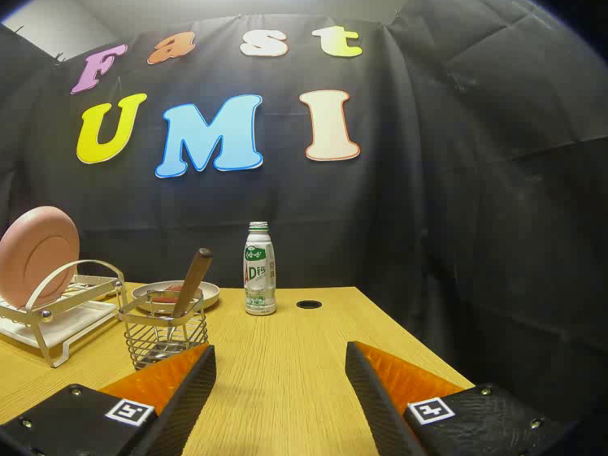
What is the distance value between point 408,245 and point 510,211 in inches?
14.17

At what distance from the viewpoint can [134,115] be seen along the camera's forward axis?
72.2cm

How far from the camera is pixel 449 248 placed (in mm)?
651

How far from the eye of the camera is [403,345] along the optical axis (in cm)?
30.2

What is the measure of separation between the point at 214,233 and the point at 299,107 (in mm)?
518

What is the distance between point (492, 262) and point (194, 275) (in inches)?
23.76

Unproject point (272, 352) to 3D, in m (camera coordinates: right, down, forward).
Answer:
(-0.038, 0.182, 0.305)

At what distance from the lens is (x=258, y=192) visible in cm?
73.8

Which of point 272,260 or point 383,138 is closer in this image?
point 272,260

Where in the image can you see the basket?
[162,338]

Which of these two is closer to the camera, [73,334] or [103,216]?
[73,334]

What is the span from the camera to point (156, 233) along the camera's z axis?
0.708 m

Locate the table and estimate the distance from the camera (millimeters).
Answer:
(278,419), 159 millimeters

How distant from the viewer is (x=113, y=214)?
2.277 feet

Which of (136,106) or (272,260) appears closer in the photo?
(272,260)

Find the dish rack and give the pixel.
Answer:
(34, 315)

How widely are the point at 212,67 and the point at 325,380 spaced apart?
1067 millimetres

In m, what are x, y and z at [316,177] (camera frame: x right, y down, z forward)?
(0.037, -0.166, 0.752)

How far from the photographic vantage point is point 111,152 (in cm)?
70.4

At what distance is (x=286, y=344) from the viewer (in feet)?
1.093
